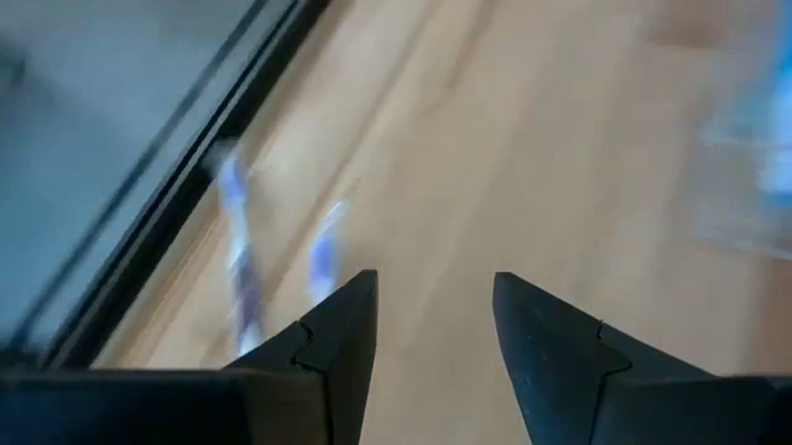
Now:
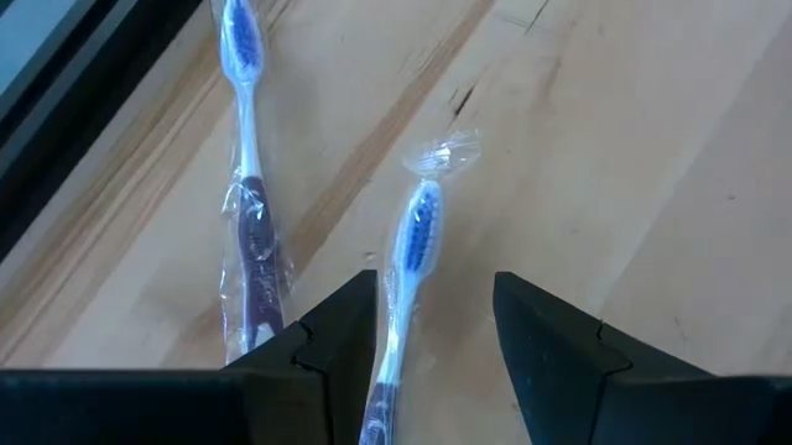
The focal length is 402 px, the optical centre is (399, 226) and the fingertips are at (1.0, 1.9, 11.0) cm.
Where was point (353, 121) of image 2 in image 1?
[294, 216]
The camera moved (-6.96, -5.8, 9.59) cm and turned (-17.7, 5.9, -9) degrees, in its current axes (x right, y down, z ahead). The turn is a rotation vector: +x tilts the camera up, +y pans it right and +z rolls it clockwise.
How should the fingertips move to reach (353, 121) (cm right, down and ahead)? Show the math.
In image 1: (294, 216)
Lens distortion: small
With the camera's turn undone = (294, 216) rotated by (17.7, -5.9, 9) degrees = (253, 62)
Disparity in x = 253 - 353 = -100 px
Pixels from centre = 253 - 399 = -146 px
Depth = (focal length · move right - pixels from centre · move ahead) / disparity = (402 · (-6.96) - (-146) · 9.59) / (-100) = (-2797.92 - (-1400.14)) / (-100) = -1397.78 / (-100) = 14.0 cm
Right of the camera = (x - centre x) · depth / focal length = (353 - 399) · 14.0 / 402 = -1.6 cm
Down from the camera = (y - centre y) · depth / focal length = (121 - 226) · 14.0 / 402 = -3.7 cm
Offset = (right, down, depth) - fingertips = (-1.6, -3.7, 14.0) - (1.0, 1.9, 11.0) = (-2.6, -5.6, 3.0) cm
Between the fingers? no
